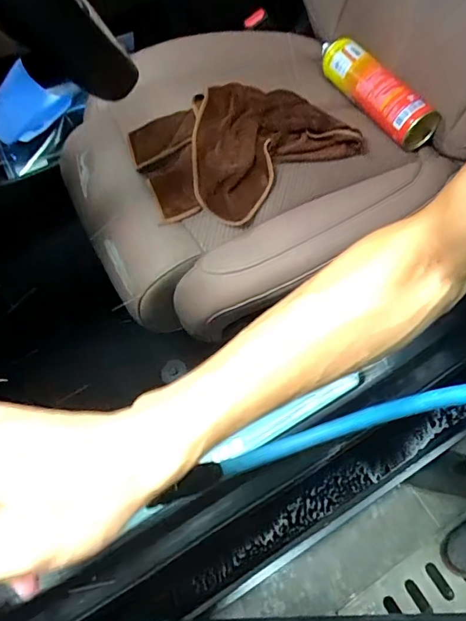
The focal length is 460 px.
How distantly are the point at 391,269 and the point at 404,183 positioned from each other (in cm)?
40.3

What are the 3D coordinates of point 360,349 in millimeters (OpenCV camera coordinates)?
(81, 24, 291)

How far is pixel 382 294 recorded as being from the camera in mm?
289

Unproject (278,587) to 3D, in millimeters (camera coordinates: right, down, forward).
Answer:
(100, 605, 1044)

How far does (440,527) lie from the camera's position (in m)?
1.06

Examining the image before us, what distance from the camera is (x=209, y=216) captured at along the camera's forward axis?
0.58 m

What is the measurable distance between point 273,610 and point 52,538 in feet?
3.30

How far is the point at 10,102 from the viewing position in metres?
0.86

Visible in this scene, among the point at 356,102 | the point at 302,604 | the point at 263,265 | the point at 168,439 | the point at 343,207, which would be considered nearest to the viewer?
the point at 168,439

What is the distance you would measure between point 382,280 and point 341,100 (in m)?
0.55

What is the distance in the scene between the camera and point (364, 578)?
3.369 feet

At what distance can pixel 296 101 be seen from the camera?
0.67 meters

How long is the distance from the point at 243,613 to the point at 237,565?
0.41m

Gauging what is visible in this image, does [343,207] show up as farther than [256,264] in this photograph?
Yes

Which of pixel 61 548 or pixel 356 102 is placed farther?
pixel 356 102

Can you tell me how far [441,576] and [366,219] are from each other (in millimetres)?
864

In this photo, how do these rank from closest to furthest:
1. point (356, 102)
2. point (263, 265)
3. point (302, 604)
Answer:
1. point (263, 265)
2. point (356, 102)
3. point (302, 604)

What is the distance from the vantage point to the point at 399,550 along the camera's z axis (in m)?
1.05

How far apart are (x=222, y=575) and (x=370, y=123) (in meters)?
0.72

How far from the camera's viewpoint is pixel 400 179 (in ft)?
2.13

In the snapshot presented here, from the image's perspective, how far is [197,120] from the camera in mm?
637

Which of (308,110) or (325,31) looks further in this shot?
(325,31)

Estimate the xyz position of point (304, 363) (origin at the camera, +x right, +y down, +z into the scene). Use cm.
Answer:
(4.3, 3.1, 27.6)
